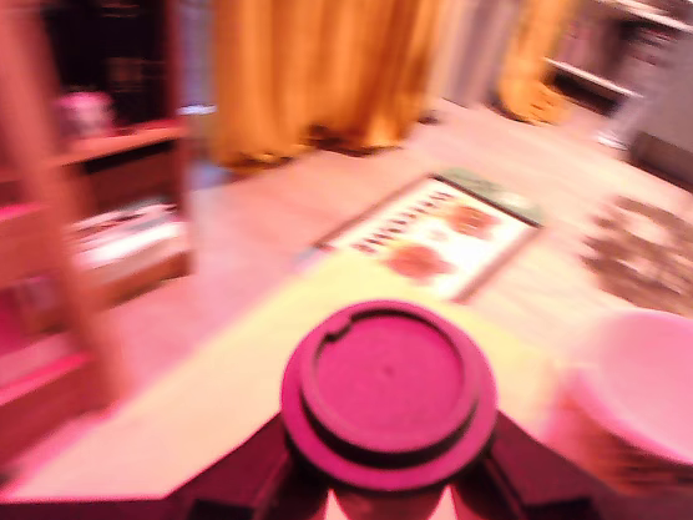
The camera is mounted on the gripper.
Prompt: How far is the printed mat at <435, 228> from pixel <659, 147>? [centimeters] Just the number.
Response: 117.1

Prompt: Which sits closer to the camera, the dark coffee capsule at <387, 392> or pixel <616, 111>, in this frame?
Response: dark coffee capsule at <387, 392>

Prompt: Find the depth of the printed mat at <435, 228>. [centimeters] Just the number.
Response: 169.0

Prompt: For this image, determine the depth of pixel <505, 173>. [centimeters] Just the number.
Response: 202.5

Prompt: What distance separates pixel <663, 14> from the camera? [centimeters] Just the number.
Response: 226.6

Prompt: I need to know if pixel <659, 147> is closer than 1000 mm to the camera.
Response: No.

